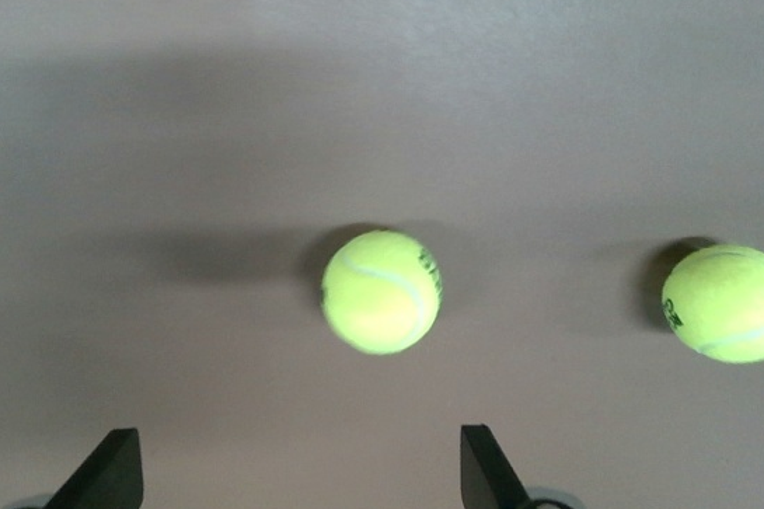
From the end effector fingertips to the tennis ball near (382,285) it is twelve centimetres.
